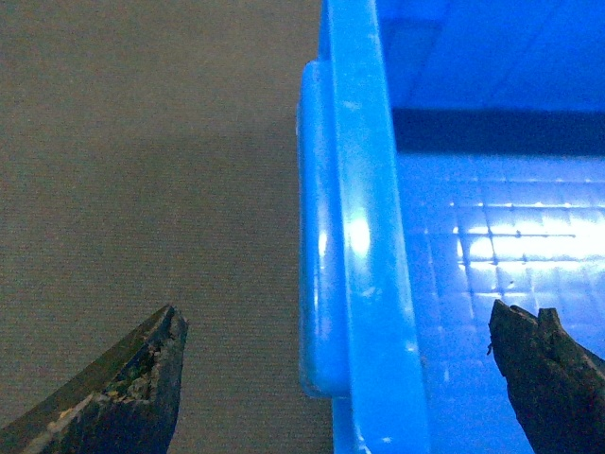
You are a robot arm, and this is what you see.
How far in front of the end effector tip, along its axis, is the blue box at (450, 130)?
about 22.4 cm
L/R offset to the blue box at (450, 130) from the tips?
10.2 cm right
